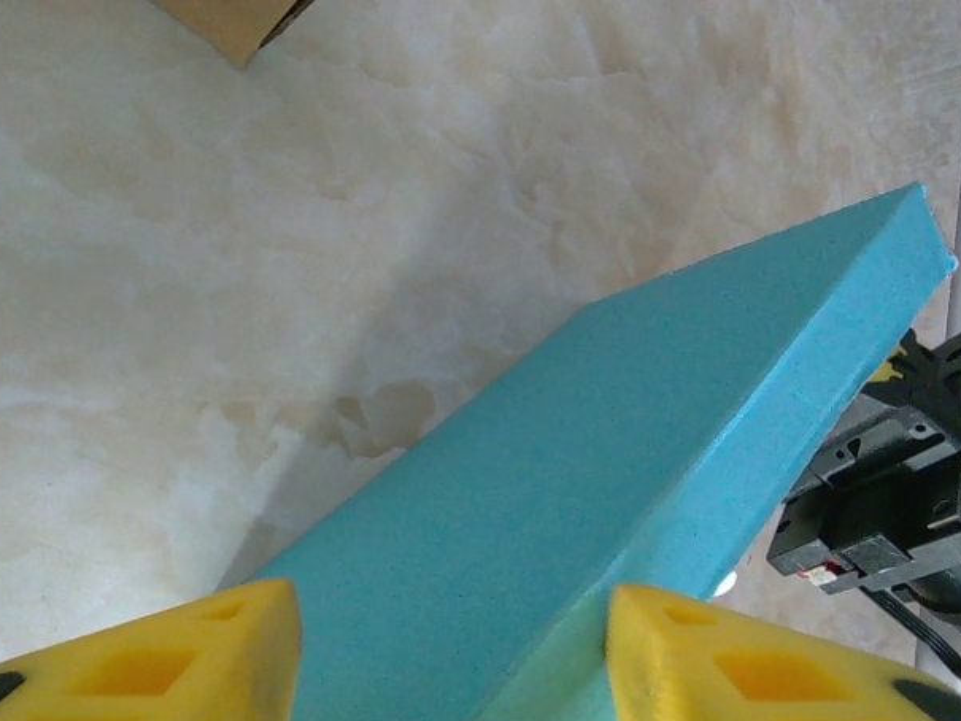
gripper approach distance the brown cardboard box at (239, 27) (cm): 12
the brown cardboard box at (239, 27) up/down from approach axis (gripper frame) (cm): up: 9
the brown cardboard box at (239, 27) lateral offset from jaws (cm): left: 6
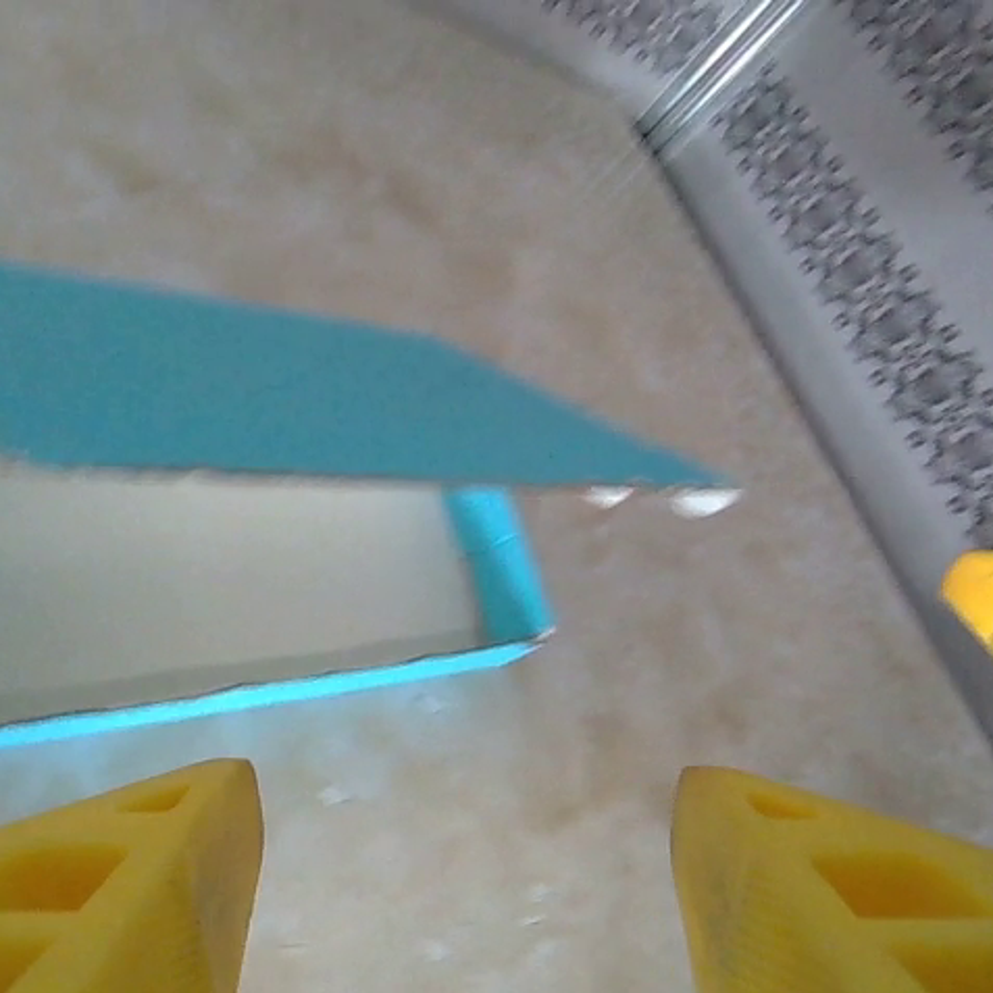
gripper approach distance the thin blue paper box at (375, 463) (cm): 8
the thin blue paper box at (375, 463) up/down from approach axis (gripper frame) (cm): up: 1
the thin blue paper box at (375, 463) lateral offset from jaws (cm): left: 2
